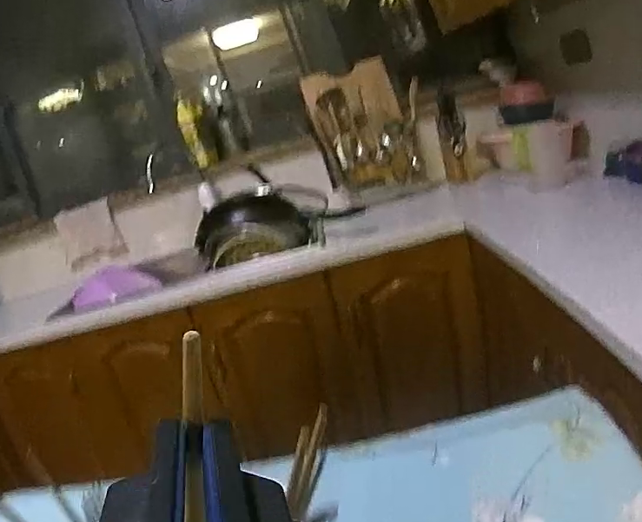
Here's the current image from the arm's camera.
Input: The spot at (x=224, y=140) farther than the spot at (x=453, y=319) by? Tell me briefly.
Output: That's about 0.44 m.
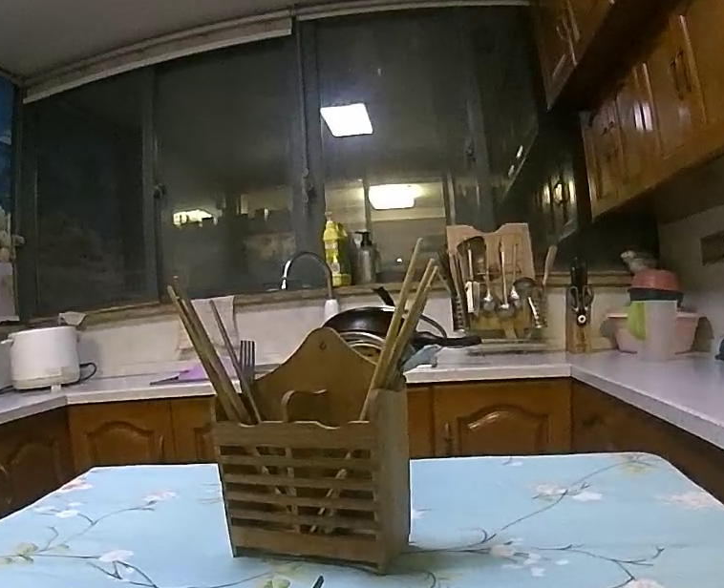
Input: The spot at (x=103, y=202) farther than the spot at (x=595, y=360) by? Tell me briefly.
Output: That's about 0.86 m.
